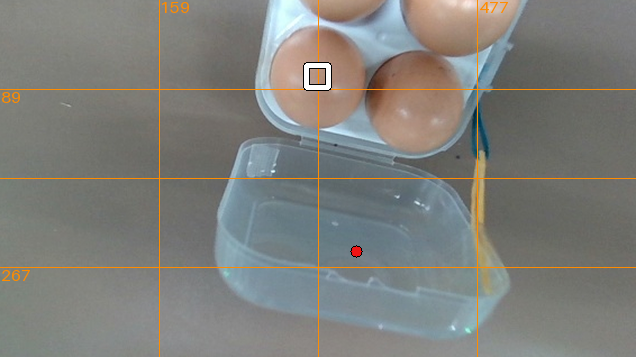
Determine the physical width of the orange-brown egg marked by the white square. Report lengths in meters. 0.043
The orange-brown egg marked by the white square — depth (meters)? 0.184
